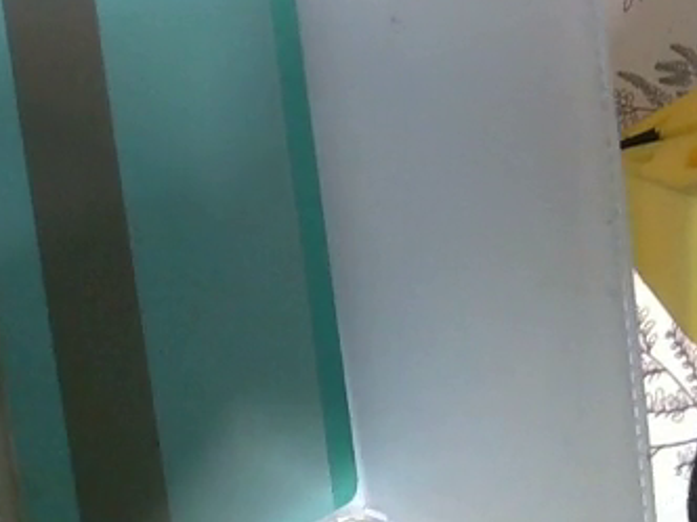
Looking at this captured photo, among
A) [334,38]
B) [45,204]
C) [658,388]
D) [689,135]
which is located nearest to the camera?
[45,204]

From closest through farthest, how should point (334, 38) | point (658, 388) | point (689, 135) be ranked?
point (334, 38)
point (689, 135)
point (658, 388)

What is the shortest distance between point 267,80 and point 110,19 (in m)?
0.029

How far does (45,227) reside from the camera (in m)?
0.102

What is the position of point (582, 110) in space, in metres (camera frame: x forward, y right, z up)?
(0.105, 0.030, 0.020)

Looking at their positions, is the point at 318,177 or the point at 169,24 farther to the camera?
the point at 318,177

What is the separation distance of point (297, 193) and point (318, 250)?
0.011 meters

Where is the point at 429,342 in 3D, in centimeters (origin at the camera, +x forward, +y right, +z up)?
(13.0, 1.2, -1.2)

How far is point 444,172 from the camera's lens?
121 millimetres

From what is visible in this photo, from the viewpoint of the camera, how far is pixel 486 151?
115 millimetres

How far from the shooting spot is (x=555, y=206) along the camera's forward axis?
11.1 centimetres

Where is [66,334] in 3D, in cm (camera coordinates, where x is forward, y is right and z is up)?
(10.6, -3.7, -0.9)

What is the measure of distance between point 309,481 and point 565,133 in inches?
2.80

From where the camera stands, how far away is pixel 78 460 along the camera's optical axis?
109 millimetres

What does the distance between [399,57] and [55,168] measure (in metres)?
0.053

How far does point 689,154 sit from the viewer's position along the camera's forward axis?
0.505ft

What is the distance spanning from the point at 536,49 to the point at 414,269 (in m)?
0.039

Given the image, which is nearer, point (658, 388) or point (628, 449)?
point (628, 449)

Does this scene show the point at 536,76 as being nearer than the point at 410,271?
Yes

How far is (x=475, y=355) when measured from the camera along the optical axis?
0.125 m

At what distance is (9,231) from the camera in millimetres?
99

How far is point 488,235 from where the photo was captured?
0.119 m

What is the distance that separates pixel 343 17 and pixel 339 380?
0.061 meters
